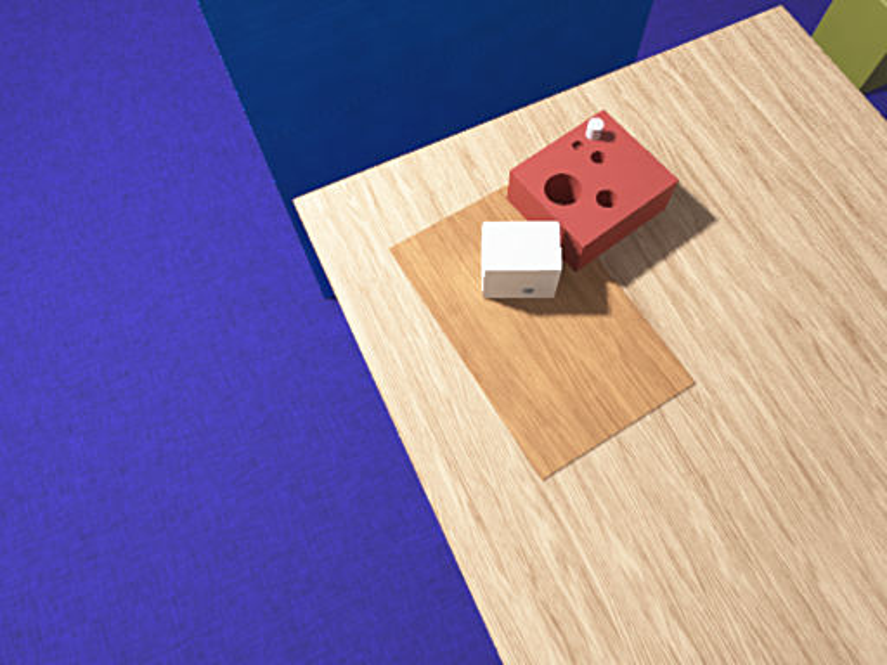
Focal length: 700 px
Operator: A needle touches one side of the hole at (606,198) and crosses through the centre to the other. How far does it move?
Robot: 1.1 inches
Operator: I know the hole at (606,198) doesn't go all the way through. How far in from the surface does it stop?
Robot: 1.2 inches
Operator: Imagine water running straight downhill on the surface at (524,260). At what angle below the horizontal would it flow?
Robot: 2 degrees
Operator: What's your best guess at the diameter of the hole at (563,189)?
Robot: 1.9 inches
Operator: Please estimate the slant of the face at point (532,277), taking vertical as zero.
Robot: 0 degrees
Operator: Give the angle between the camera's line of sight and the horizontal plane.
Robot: 67 degrees
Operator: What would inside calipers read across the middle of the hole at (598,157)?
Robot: 0.8 inches
